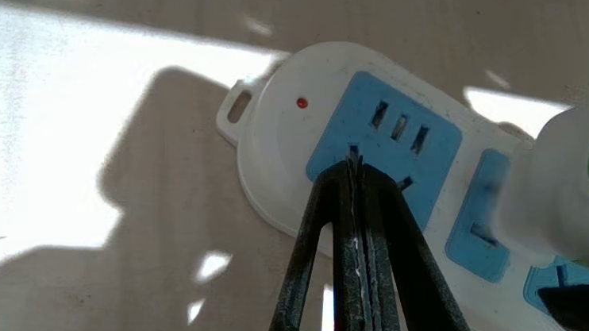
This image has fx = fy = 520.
Query: Looking at this photo, is point (470, 92) or point (102, 252) farther from where the picture was taken? Answer in a sentence.
Result: Depth comparison of point (470, 92) and point (102, 252): the farther is point (470, 92).
Query: Let me know the depth of point (108, 196). Answer in a sentence.
Result: As far as I can tell, point (108, 196) is 5.5 inches from the camera.
Query: Depth reading at point (143, 133)? Answer in a sentence.
Result: Relative to the camera, point (143, 133) sits at a depth of 5.8 inches.
Query: What depth does the camera see point (125, 167) at? Answer in a sentence.
Result: Looking through the camera, point (125, 167) is about 5.7 inches away.
Query: Give the depth of point (493, 143) relative to the camera. Answer in a sentence.
Result: As far as I can tell, point (493, 143) is 6.1 inches from the camera.
Query: Quick check: how far is point (244, 242) from point (470, 92)? Answer in a sentence.
Result: The segment joining point (244, 242) and point (470, 92) has a length of 4.0 inches.
Query: Give the 3D distance separating point (493, 143) and point (102, 252). Answer in a sentence.
Result: Point (493, 143) and point (102, 252) sit about 4.5 inches from each other.
